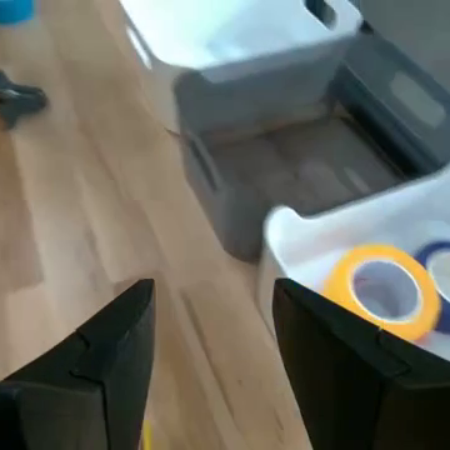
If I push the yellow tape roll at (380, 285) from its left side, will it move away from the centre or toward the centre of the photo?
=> away from the centre
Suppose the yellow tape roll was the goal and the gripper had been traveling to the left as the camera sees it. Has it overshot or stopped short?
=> overshot
